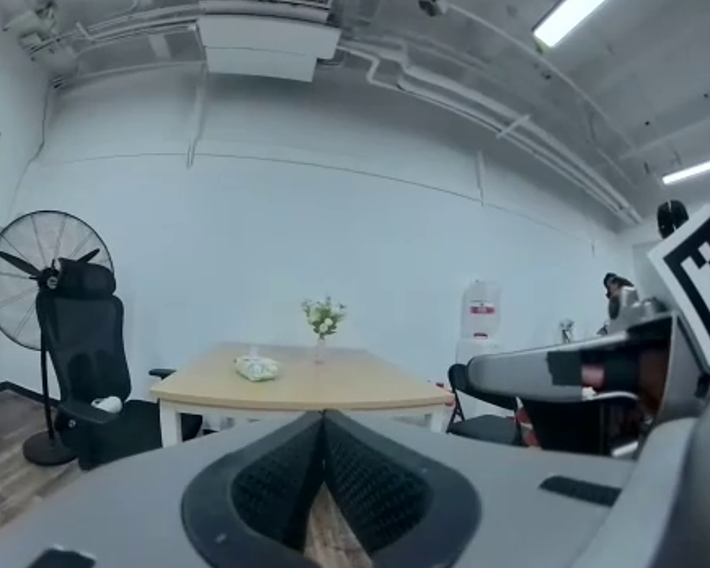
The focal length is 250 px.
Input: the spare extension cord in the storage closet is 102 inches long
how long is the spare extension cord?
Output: the spare extension cord is 102 inches long.
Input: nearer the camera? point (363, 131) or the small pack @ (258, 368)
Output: small pack @ (258, 368)
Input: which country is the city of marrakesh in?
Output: marrakesh is in morocco.
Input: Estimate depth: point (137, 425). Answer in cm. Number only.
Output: 74
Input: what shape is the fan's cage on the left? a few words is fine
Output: round, like a circle
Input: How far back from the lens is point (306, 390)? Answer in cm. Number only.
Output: 76
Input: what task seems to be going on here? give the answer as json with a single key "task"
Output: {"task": "unclear, the gripper is facing a table but isn't clearly holding anything"}
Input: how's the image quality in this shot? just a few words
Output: a bit soft, with wide-angle distortion
